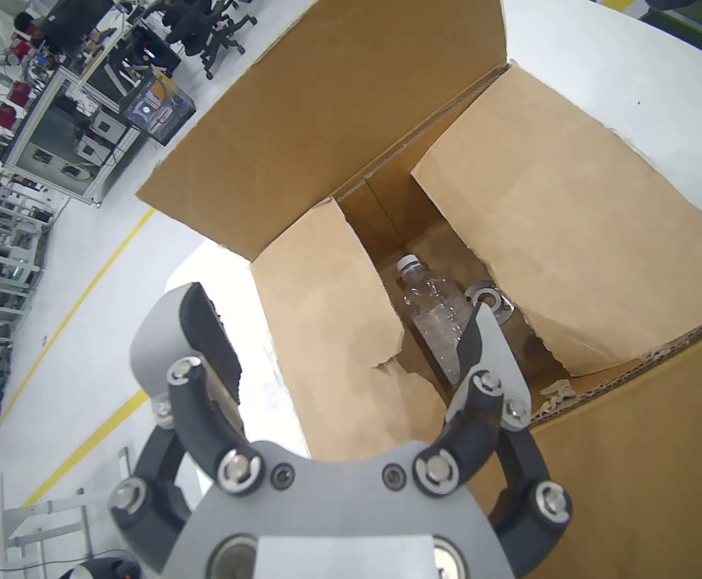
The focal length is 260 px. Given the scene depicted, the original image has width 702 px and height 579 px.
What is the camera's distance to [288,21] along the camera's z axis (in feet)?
6.58

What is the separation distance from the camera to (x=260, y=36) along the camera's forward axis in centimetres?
214.8

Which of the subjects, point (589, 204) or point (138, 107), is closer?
point (589, 204)

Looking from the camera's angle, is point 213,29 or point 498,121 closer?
point 498,121

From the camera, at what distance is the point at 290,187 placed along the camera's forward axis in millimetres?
241

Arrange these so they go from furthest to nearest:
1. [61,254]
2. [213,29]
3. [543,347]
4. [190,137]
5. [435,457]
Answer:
[61,254] → [213,29] → [543,347] → [190,137] → [435,457]

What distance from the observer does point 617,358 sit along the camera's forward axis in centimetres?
14.4

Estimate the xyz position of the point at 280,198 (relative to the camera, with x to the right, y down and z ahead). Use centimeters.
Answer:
(-5.8, -8.9, 24.6)

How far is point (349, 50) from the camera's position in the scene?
176 millimetres

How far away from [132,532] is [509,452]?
10.2 cm

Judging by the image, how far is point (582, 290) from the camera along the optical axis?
15.6cm

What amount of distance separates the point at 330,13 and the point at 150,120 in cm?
305.0

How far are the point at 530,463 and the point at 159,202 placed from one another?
0.28 m

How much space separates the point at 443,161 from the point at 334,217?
0.373 ft

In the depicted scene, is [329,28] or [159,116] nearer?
[329,28]

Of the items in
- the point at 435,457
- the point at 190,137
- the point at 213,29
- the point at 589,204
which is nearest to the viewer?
the point at 435,457

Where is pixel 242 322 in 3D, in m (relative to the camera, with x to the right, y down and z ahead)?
(-0.189, 0.057, 0.498)

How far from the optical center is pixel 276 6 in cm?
218.6

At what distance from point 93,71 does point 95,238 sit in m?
1.58

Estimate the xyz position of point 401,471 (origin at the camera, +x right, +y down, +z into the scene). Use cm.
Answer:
(1.4, 4.3, 6.1)

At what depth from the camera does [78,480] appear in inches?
68.55

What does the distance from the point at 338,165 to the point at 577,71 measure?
39.5cm

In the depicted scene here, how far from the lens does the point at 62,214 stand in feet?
11.97
